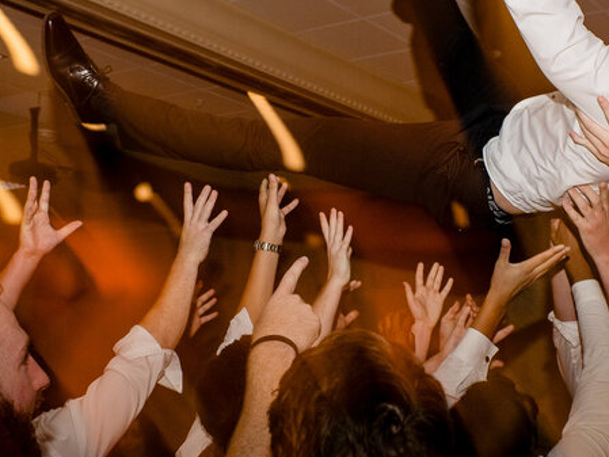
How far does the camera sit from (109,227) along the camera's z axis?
32.6 ft

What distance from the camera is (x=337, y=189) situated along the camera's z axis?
331 inches

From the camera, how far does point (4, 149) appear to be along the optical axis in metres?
7.77

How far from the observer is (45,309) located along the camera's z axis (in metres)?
8.97

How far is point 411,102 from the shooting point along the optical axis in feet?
21.1

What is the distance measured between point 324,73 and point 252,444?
4376mm

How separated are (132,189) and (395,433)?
28.8 ft

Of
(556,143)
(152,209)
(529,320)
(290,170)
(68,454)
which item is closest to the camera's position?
(68,454)

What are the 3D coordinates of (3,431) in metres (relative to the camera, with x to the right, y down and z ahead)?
(-0.46, 0.31, 1.44)

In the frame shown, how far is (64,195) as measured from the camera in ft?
29.6

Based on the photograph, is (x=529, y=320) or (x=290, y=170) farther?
(x=529, y=320)

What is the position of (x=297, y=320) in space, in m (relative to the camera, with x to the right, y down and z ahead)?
(-0.01, 0.17, 1.70)

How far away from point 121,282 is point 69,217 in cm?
120

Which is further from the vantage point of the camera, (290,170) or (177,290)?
(290,170)

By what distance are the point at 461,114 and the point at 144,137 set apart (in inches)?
45.9

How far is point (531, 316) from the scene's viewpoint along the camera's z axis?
7.53 metres

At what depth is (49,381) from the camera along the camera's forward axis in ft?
5.78

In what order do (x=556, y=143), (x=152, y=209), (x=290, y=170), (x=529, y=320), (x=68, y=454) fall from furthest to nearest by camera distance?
(x=152, y=209)
(x=529, y=320)
(x=290, y=170)
(x=556, y=143)
(x=68, y=454)

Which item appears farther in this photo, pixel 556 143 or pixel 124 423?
pixel 556 143

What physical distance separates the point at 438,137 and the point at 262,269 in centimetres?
90

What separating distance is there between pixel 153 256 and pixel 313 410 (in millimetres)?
8998

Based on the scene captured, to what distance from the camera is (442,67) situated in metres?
3.14

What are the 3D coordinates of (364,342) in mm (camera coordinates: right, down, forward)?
(83, 159, 1307)
